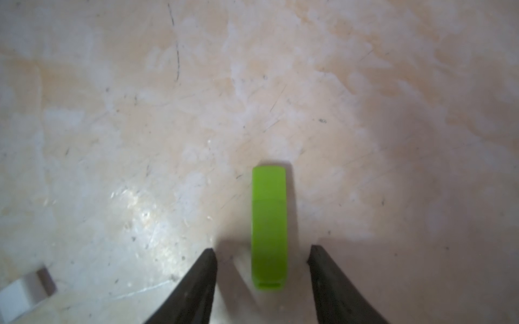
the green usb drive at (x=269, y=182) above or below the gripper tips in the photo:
above
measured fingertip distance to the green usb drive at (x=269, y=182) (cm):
4.0
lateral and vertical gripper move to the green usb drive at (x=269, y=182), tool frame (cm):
right: 0.4, then up: 3.5
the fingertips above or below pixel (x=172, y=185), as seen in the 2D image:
below
